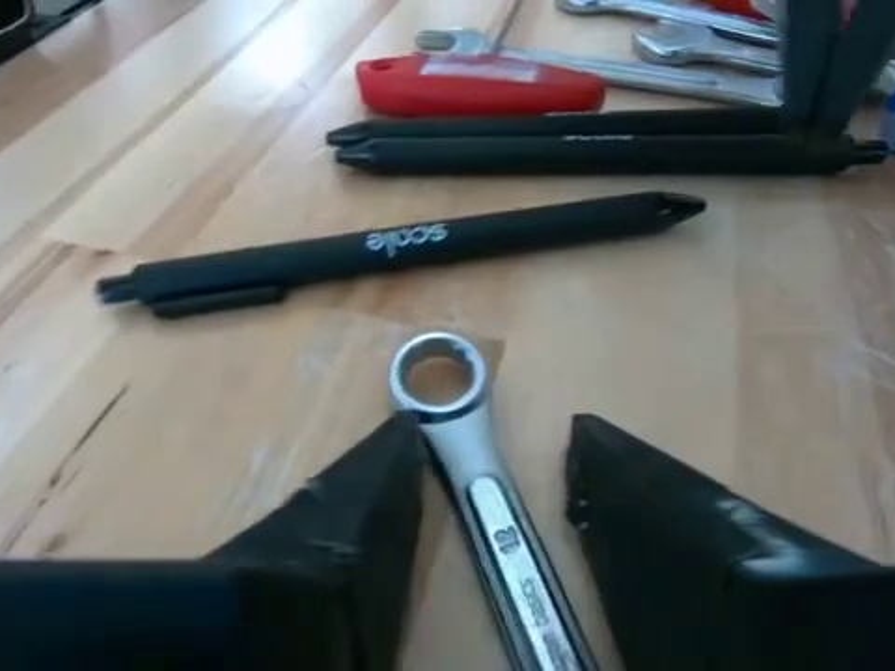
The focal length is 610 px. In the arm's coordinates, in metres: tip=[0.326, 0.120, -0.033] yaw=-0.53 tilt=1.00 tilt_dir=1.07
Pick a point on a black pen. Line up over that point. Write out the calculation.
Black pen: at (394, 246)
Spot straight below the gripper: (499, 439)
Gap right in the picture ~ -0.021 m
Gap up in the picture ~ 0.043 m
Picture right, in the arm's axes = (cos(yaw), sin(yaw)) = (cos(-0.53), sin(-0.53)) = (0.863, -0.506)
Picture up, in the arm's axes = (-sin(yaw), cos(yaw)) = (0.506, 0.863)
Move = gap right * picture right + gap up * picture up = -0.021 * (0.863, -0.506) + 0.043 * (0.506, 0.863) = (0.004, 0.048) m
New position = tip + move = (0.326, 0.120) + (0.004, 0.048) = (0.330, 0.168) m
Length of the move = sqrt(0.004**2 + 0.048**2) = 0.048 m
Lined up to begin with (within 0.02 m)? 0.048 >= 0.02, so no
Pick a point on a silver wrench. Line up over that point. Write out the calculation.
Silver wrench: at (478, 489)
Spot straight below the gripper: (499, 439)
Gap right in the picture ~ -0.004 m
Gap up in the picture ~ -0.014 m
Picture right, in the arm's axes = (cos(yaw), sin(yaw)) = (cos(-0.53), sin(-0.53)) = (0.863, -0.506)
Picture up, in the arm's axes = (-sin(yaw), cos(yaw)) = (0.506, 0.863)
Move = gap right * picture right + gap up * picture up = -0.004 * (0.863, -0.506) + (-0.014) * (0.506, 0.863) = (-0.011, -0.010) m
New position = tip + move = (0.326, 0.120) + (-0.011, -0.010) = (0.315, 0.110) m
Length of the move = sqrt((-0.011)**2 + (-0.010)**2) = 0.015 m
Lined up to begin with (within 0.02 m)? 0.015 < 0.02, so yes
